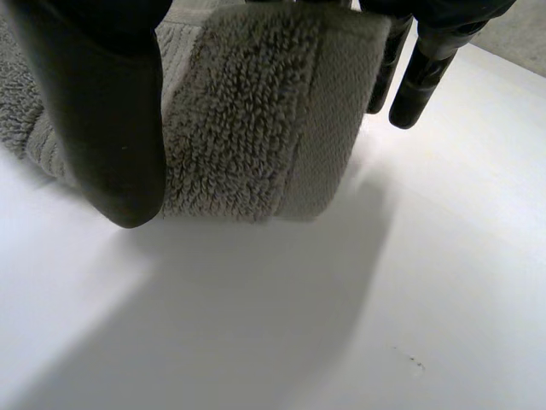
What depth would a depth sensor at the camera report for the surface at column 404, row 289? 6.7in
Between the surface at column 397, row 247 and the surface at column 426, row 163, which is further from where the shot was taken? the surface at column 426, row 163
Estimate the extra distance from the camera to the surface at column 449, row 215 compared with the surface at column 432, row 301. 1.4in
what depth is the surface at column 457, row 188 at 8.8in
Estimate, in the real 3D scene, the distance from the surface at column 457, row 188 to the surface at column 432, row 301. 3.6in
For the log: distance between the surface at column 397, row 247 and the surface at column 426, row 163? 3.1in
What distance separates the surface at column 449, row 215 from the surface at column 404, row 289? 2.6in
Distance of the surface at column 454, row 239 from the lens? 7.7in
